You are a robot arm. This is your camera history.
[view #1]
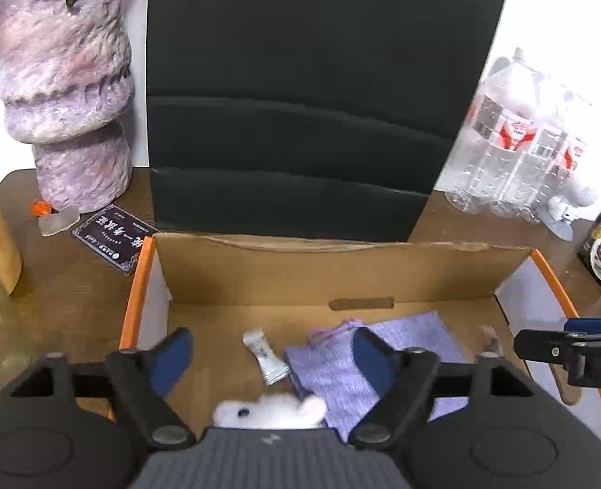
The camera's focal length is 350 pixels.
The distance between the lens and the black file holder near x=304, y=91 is 23 centimeters.
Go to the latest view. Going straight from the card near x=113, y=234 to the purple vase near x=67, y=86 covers 14 centimeters.
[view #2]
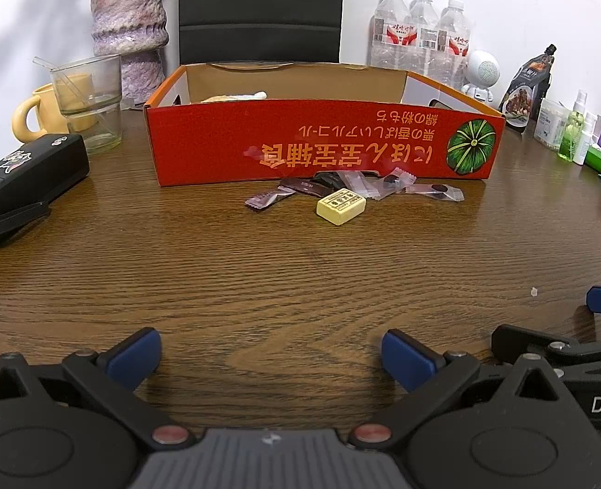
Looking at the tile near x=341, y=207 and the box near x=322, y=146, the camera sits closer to the tile.
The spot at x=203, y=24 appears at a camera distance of 44 centimeters.
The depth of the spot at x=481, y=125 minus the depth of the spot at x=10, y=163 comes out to 7 centimeters.
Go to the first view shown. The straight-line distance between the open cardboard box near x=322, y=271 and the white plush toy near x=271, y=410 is 11 centimeters.
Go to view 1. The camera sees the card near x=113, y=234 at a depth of 29 centimeters.
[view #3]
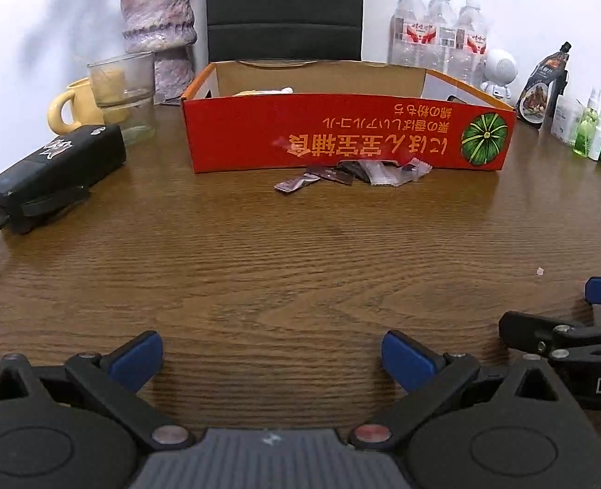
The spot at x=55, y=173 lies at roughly 24 centimeters from the camera.
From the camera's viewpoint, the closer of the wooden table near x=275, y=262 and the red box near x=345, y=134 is the wooden table.
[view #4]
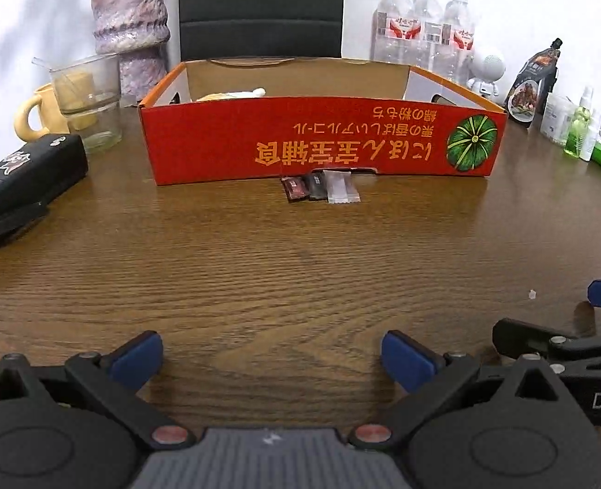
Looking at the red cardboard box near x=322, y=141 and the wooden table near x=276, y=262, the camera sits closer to the wooden table.
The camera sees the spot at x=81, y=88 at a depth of 28 centimeters.
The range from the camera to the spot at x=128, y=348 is 11 centimeters.
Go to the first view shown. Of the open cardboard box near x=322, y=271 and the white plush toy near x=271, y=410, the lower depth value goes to the white plush toy.
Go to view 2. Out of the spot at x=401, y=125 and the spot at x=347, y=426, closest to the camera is the spot at x=347, y=426.
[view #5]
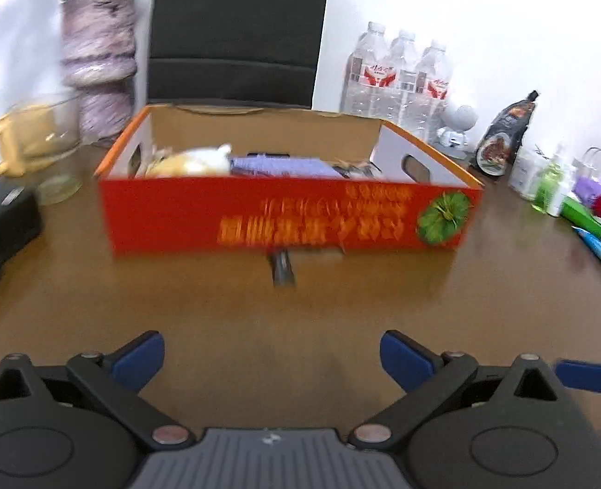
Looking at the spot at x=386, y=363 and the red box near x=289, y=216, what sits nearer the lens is the spot at x=386, y=363.
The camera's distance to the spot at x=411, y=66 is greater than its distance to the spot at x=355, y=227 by 29 centimeters.
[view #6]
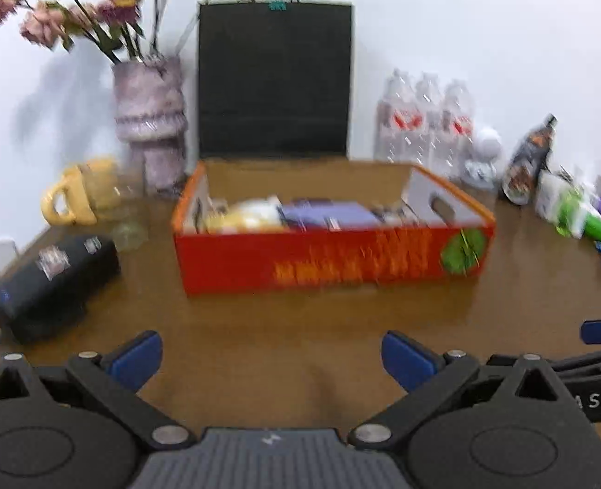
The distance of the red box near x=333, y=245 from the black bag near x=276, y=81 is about 34 centimeters.
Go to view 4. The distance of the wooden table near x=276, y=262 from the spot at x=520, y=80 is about 65 centimeters.
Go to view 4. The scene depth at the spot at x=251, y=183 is 27 centimeters.
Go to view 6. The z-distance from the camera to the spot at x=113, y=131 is 62 centimeters.
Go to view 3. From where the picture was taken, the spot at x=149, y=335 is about 13 centimeters away.
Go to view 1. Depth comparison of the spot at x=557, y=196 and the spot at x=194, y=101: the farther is the spot at x=557, y=196.
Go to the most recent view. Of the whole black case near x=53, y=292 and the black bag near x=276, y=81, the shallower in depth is the whole black case.
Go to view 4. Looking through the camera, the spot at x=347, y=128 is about 26 centimeters away.
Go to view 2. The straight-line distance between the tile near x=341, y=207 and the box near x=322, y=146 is 6 centimeters.
